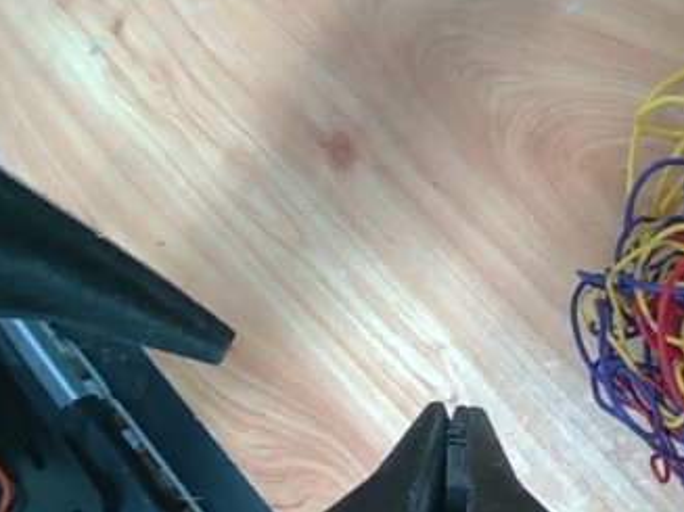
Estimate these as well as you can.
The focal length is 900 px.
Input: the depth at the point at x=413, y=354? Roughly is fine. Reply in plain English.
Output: That's 31 centimeters.
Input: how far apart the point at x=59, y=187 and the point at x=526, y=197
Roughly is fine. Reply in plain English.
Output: Just about 22 centimeters.
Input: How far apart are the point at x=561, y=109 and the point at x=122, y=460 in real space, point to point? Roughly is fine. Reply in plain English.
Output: roughly 23 centimeters
